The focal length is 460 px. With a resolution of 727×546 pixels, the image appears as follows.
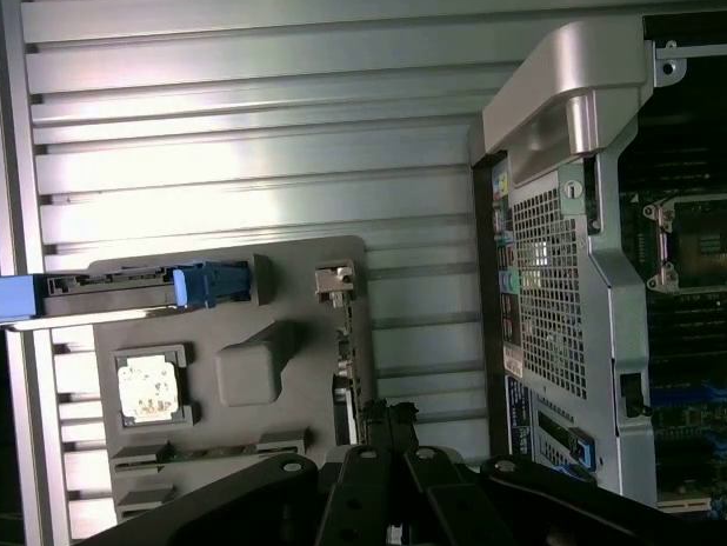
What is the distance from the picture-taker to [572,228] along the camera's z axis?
0.766ft

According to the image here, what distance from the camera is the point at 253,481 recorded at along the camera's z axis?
94 mm

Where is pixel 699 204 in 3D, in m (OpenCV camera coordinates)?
(0.258, -0.053, 0.354)

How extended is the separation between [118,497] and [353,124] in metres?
0.348

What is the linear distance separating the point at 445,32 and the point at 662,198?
21.2 centimetres

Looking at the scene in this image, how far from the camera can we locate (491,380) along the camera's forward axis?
355 millimetres

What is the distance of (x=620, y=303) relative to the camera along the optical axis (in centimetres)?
20.3

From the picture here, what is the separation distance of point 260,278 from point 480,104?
0.219m

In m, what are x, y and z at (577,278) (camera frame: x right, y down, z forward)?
(0.107, 0.003, 0.231)

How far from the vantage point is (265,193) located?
14.51 inches

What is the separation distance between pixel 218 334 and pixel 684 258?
365mm

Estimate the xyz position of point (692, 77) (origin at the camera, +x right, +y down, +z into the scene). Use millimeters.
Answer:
(161, -96, 227)

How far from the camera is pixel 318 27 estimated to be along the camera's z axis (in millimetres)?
367

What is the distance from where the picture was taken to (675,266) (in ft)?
1.161

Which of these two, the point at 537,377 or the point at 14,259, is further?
the point at 14,259

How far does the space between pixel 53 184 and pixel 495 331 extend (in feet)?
1.212

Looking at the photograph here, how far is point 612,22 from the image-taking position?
0.663ft

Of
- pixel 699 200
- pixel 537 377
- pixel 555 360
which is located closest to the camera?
pixel 555 360

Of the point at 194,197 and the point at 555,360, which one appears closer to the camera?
the point at 555,360

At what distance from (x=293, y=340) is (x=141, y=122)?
21.2cm

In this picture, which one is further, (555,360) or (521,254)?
(521,254)

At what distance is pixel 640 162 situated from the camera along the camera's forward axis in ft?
1.153

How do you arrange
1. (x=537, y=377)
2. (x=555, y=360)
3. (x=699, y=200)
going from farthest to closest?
(x=699, y=200) → (x=537, y=377) → (x=555, y=360)
